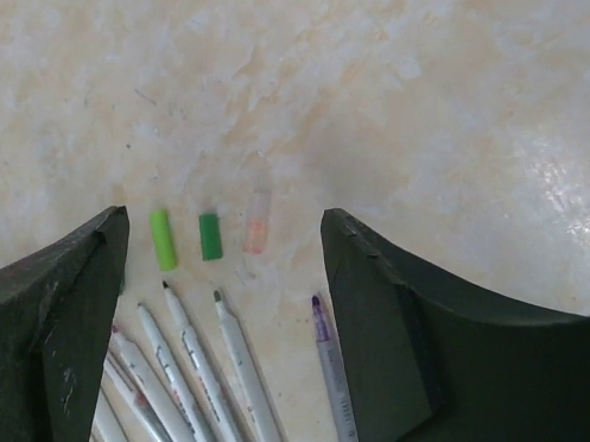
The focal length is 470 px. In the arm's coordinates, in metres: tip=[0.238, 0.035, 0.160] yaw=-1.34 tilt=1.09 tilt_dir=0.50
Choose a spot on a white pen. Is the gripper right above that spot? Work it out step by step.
White pen: at (219, 403)
Spot straight below the gripper: (339, 227)
Gap right in the picture: about -0.078 m
Gap up in the picture: about -0.111 m
Picture right, in the arm's axes = (cos(yaw), sin(yaw)) = (cos(-1.34), sin(-1.34)) = (0.229, -0.973)
Picture up, in the arm's axes = (-sin(yaw), cos(yaw)) = (0.973, 0.229)
Move = gap right * picture right + gap up * picture up = -0.078 * (0.229, -0.973) + (-0.111) * (0.973, 0.229) = (-0.126, 0.050) m
Goal = tip + move = (0.238, 0.035) + (-0.126, 0.050) = (0.112, 0.085) m
Length of the move = sqrt((-0.126)^2 + 0.050^2) = 0.136 m
Lined up (within 0.02 m)? 0.136 >= 0.02, so no
